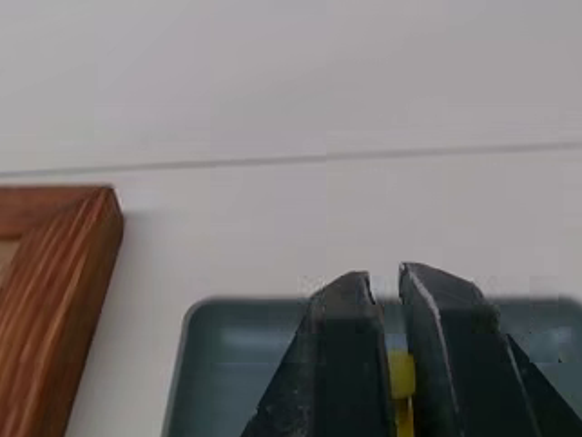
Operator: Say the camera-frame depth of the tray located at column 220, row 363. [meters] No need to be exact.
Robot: 0.16 m.
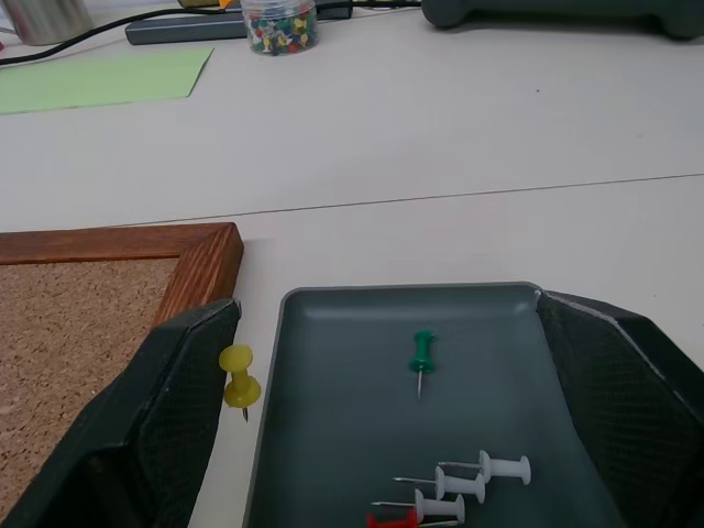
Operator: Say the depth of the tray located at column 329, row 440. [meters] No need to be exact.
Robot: 0.13 m.
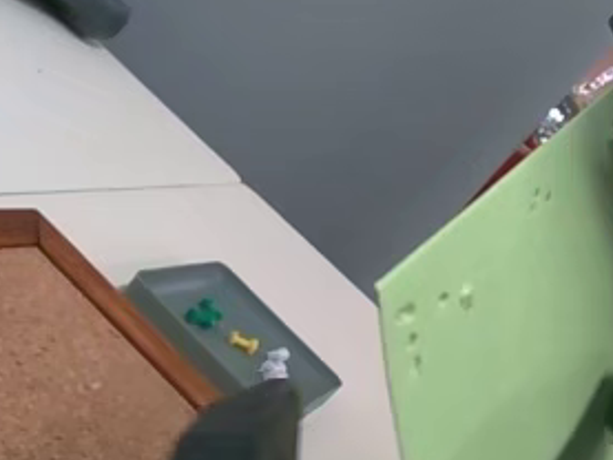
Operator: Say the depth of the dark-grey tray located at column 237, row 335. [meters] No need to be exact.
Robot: 0.41 m.
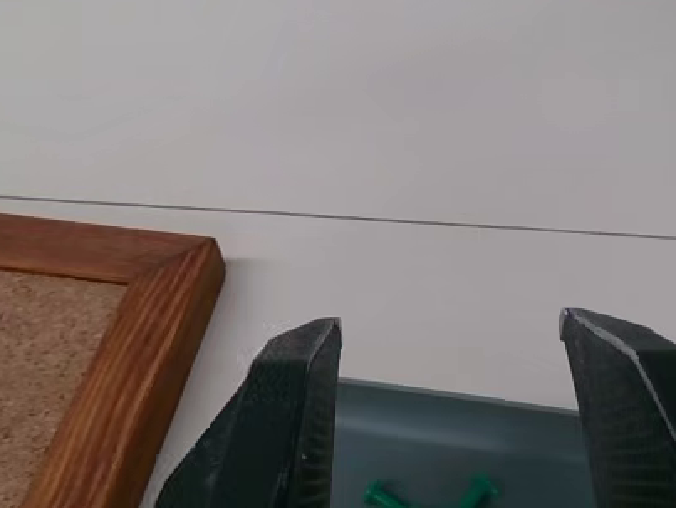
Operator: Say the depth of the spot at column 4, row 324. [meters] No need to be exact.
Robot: 0.18 m.
